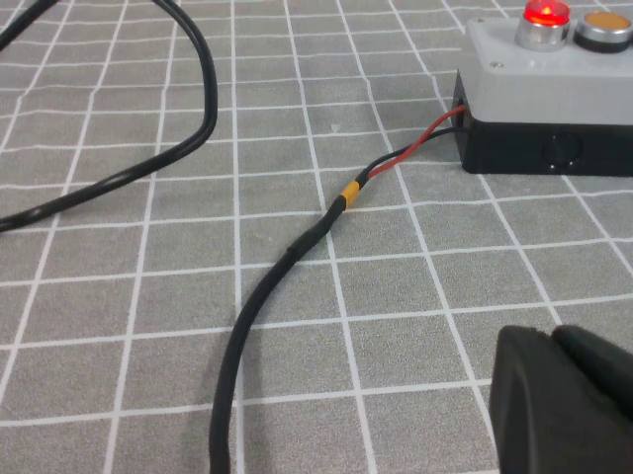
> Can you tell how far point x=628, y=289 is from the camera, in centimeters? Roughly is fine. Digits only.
29
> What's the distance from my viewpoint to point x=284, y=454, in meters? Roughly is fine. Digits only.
0.23
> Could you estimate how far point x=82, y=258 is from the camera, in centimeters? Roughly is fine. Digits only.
31
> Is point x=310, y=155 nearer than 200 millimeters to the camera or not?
no
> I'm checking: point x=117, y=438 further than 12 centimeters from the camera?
yes
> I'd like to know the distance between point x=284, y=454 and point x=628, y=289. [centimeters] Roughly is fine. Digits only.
18
